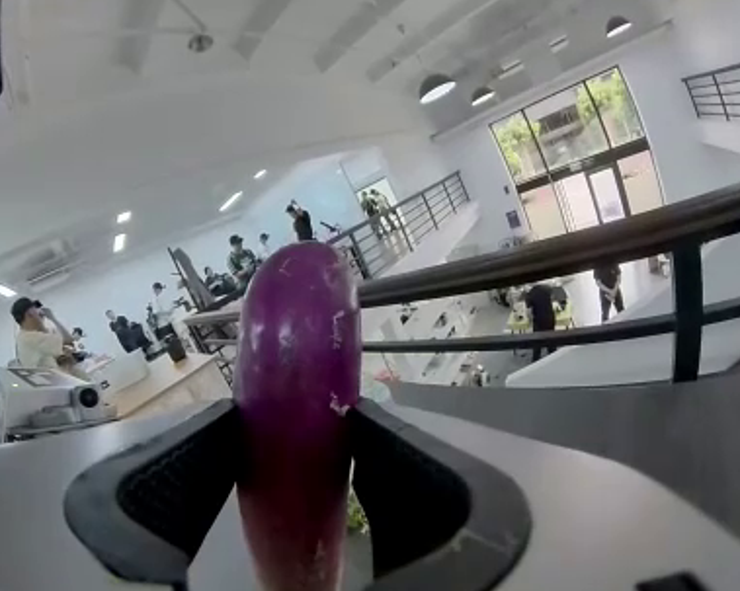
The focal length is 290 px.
distance camera the purple eggplant @ (301,357)
Measure in feet. Format: JSON
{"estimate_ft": 0.3}
